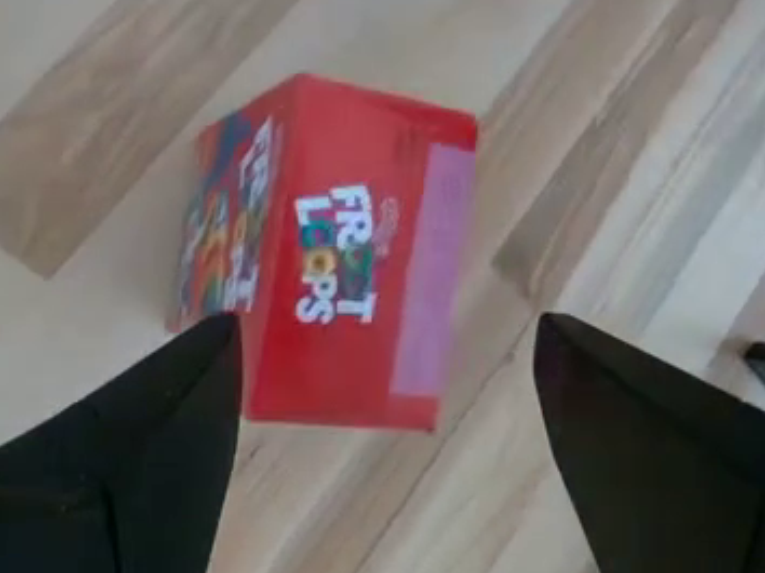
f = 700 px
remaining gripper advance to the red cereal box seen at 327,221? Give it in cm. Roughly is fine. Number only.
5

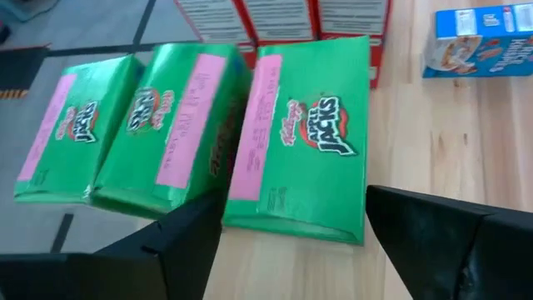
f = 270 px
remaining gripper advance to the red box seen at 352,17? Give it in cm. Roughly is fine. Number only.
8

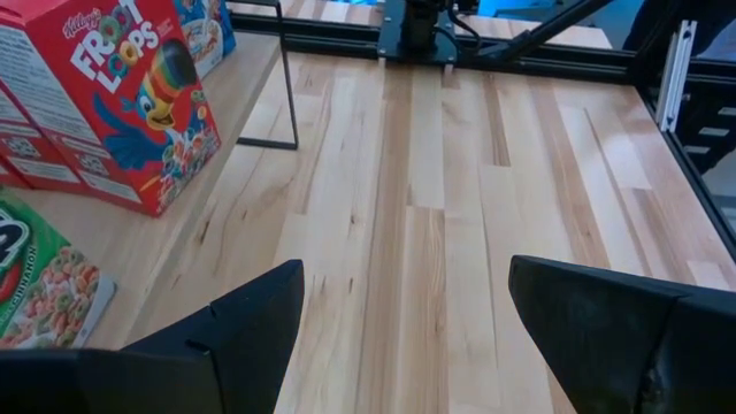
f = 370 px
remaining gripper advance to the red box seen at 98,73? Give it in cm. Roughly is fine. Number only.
8

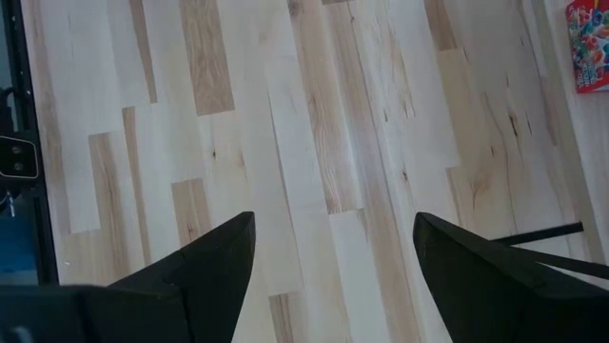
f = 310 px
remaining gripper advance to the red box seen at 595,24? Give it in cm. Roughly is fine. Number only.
15

